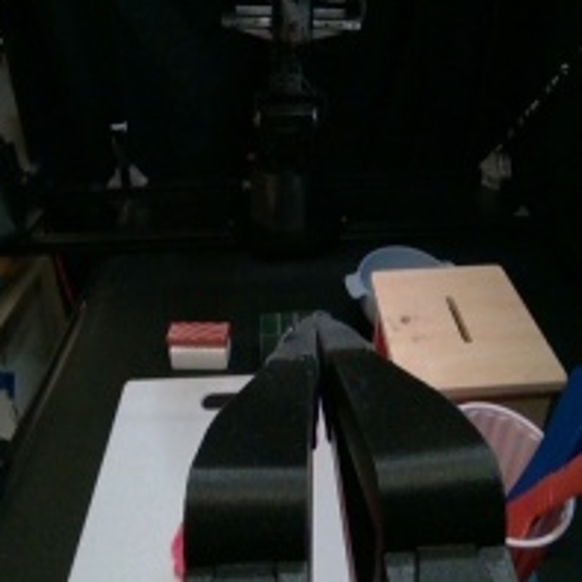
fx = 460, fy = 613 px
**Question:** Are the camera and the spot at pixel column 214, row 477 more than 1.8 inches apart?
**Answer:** yes

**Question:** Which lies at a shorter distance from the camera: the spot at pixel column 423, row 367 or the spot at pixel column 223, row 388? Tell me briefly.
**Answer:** The spot at pixel column 423, row 367 is in front.

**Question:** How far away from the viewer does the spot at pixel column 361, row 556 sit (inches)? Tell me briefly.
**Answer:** Roughly 4.1 inches from the viewpoint.

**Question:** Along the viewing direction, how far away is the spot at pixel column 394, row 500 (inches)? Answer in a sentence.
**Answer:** The spot at pixel column 394, row 500 sits about 2.9 inches away.

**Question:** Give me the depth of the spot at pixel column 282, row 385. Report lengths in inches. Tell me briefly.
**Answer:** Estimated at 3.8 inches.

